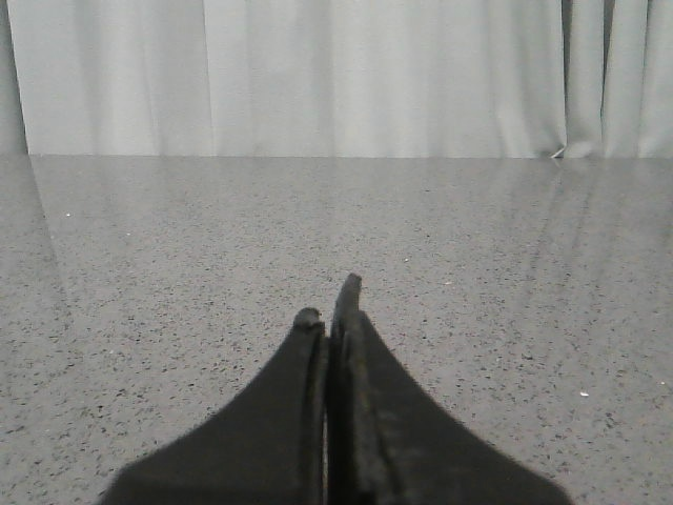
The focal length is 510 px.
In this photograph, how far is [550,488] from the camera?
60 millimetres

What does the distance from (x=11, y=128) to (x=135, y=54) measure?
0.772 ft

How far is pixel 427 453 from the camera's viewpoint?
65mm

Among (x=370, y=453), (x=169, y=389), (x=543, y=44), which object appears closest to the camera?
(x=370, y=453)

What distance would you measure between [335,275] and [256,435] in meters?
0.324

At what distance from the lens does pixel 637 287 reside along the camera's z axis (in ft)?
1.211

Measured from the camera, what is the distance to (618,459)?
21.8cm

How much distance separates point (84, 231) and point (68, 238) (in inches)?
0.68

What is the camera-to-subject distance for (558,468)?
0.703ft

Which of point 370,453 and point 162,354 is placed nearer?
point 370,453

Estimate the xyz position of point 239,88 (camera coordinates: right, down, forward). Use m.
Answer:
(-0.144, -0.205, 0.755)

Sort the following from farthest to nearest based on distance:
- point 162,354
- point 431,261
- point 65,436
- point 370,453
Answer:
1. point 431,261
2. point 162,354
3. point 65,436
4. point 370,453

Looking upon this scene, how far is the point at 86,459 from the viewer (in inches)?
8.65

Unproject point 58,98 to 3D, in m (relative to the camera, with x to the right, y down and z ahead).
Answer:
(-0.415, -0.195, 0.774)

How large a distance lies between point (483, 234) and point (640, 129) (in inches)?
17.80

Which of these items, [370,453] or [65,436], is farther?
[65,436]

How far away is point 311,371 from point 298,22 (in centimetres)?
70.5

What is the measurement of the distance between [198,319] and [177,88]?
0.525m

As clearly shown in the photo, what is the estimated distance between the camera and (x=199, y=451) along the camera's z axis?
62 millimetres

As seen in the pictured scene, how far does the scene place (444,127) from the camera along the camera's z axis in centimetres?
77.2

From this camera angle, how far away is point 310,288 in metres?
0.369

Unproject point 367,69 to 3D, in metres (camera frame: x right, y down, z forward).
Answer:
(0.043, -0.229, 0.745)

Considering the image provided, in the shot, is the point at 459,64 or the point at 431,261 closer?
the point at 431,261
